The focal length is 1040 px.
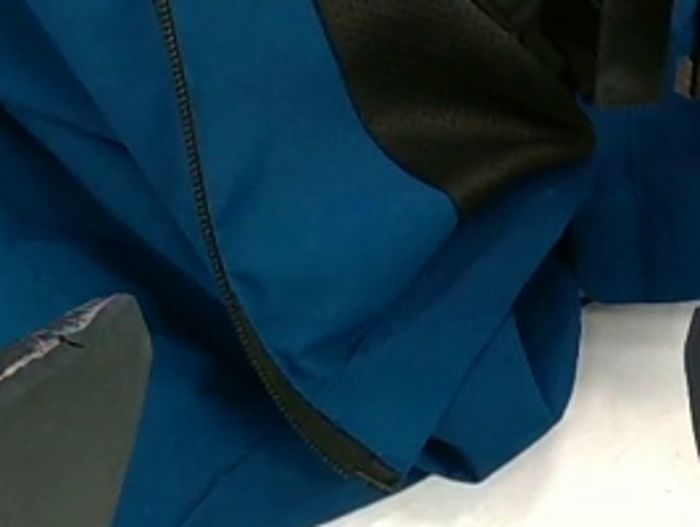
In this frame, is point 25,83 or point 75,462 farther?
point 25,83

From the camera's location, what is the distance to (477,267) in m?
0.29

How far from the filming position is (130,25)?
255 mm

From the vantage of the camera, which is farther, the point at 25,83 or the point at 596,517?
the point at 596,517

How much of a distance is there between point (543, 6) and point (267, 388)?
0.474ft

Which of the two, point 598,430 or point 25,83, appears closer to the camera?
point 25,83

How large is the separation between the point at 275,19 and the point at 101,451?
0.531 feet

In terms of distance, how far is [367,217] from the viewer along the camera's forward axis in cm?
27.1

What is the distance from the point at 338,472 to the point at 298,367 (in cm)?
4.2

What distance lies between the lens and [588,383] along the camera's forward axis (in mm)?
360

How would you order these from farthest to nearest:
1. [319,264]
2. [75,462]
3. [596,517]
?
[596,517], [319,264], [75,462]

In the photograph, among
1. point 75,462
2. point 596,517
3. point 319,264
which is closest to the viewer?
point 75,462

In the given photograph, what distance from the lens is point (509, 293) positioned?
0.29m

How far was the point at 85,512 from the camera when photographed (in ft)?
0.44

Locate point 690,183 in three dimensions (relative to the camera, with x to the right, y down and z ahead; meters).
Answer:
(0.113, -0.027, 0.333)

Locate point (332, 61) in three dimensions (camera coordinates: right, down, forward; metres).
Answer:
(-0.004, -0.055, 0.281)

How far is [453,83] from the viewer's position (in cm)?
29.0

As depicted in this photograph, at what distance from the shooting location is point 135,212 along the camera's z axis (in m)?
0.29

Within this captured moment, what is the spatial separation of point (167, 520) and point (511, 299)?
0.11m

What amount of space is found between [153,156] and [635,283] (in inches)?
6.59

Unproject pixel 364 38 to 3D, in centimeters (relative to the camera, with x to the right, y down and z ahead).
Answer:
(0.4, -6.2, 28.2)

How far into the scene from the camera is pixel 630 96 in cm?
26.8
